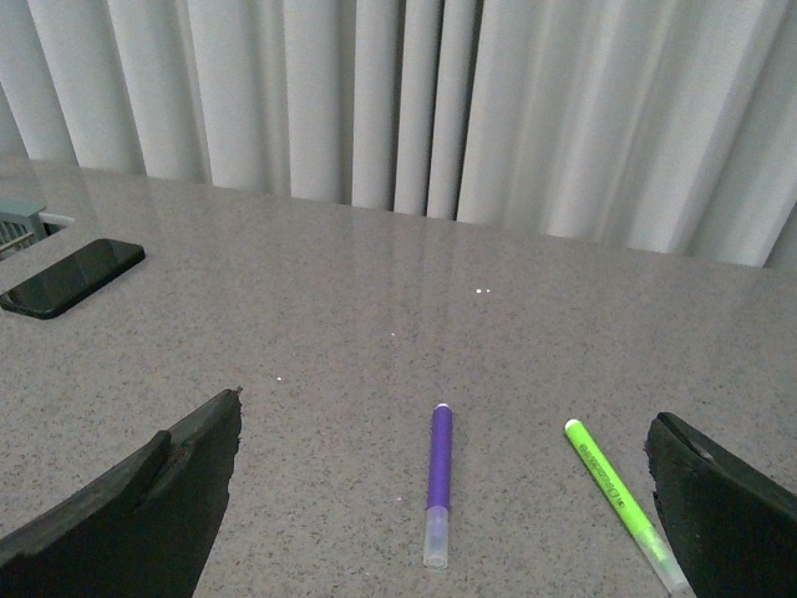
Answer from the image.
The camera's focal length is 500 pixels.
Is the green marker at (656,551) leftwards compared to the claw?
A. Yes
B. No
B. No
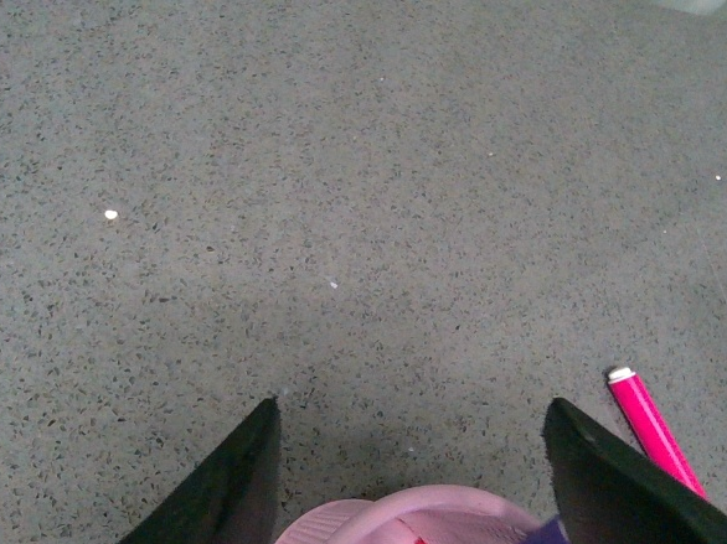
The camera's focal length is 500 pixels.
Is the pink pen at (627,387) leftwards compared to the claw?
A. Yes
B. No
B. No
